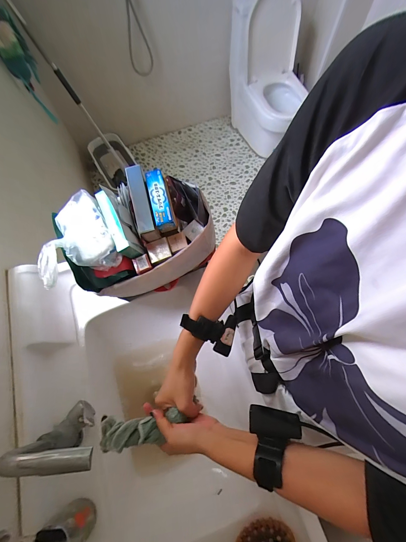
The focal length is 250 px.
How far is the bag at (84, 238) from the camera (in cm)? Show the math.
Edges: (81, 189), (117, 266)
Actual size ≈ 14.5 cm
Size in the image = √((117 − 81)² + (266 − 189)²) = 85 px
Depth = focal length × actual size ÷ size in the image = 250 × 14.5 ÷ 85 = 42.6 cm
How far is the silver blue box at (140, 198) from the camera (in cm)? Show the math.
Edges: (130, 166), (151, 241)
Actual size ≈ 14.1 cm
Size in the image = √((151 − 130)² + (241 − 166)²) = 78 px
Depth = focal length × actual size ÷ size in the image = 250 × 14.1 ÷ 78 = 45.2 cm
